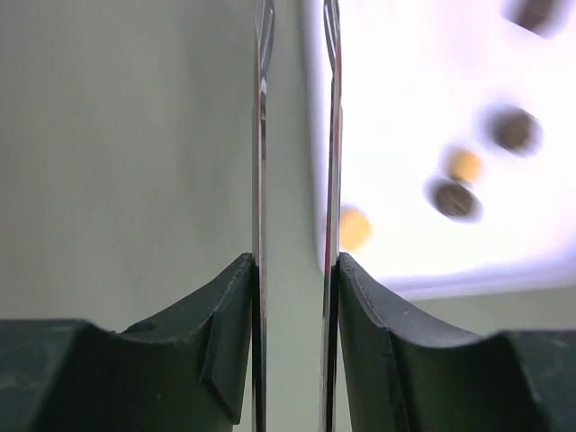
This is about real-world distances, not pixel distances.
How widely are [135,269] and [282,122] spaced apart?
0.480 ft

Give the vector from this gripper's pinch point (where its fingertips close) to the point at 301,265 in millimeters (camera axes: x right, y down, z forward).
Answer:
(6, 17, 112)

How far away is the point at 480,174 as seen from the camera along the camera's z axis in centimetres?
26.7

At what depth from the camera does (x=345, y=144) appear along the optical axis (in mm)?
251

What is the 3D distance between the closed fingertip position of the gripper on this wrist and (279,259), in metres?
0.110

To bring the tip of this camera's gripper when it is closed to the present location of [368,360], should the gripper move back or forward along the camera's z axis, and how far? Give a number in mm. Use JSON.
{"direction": "back", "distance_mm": 68}

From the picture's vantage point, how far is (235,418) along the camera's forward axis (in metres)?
0.105

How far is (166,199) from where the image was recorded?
243 millimetres

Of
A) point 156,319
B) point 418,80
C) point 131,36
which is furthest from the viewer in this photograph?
point 418,80

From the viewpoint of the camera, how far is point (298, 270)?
10.29 inches

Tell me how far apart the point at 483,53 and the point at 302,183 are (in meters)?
0.164

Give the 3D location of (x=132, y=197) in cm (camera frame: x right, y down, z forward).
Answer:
(-11.0, -1.3, 24.1)

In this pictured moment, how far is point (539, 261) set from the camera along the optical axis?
28.2 cm

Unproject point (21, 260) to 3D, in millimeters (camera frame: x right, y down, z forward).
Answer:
(-186, 30, 238)

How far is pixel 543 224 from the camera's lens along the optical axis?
0.279 meters

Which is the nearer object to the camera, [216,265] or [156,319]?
[156,319]

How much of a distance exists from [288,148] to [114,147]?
4.63 inches

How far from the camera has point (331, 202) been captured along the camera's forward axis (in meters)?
0.250

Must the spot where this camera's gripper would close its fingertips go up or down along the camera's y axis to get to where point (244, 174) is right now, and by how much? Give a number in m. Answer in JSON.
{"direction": "up", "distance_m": 0.049}

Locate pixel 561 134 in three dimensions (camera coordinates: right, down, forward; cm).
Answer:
(20.9, -6.4, 27.0)

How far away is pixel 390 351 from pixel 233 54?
0.226m

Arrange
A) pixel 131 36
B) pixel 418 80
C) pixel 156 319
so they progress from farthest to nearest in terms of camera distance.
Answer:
pixel 418 80
pixel 131 36
pixel 156 319

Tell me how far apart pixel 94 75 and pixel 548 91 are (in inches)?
12.86

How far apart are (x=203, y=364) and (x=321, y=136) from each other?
0.201 m

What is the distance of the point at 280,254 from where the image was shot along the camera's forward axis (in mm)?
258

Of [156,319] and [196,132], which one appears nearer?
[156,319]

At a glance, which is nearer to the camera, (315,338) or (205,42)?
(205,42)
